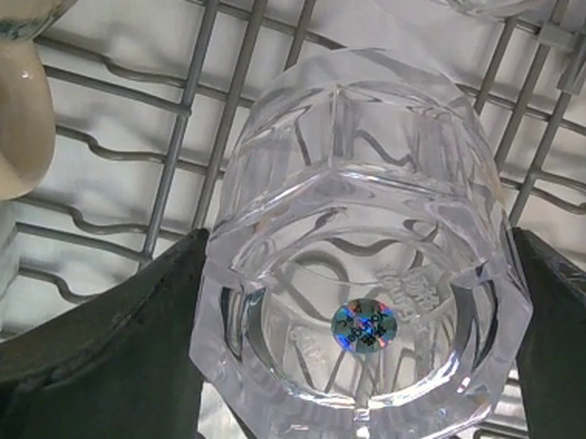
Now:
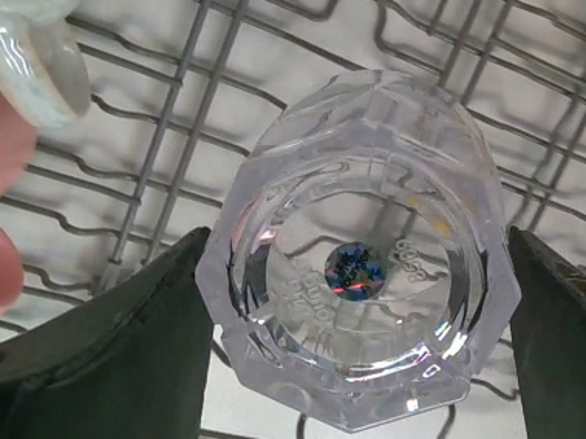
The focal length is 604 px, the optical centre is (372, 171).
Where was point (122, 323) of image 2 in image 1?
on the gripper
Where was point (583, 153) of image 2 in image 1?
out of view
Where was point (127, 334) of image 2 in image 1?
on the gripper
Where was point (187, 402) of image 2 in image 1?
on the gripper
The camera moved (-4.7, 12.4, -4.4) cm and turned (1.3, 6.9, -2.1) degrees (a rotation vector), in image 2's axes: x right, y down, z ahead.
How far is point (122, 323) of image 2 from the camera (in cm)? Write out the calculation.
In image 1: it moves with the camera, so can't triangulate
Estimated depth ≈ 9.0 cm
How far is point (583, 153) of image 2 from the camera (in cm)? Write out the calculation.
In image 1: out of view, so can't triangulate
Estimated depth ≈ 33.4 cm
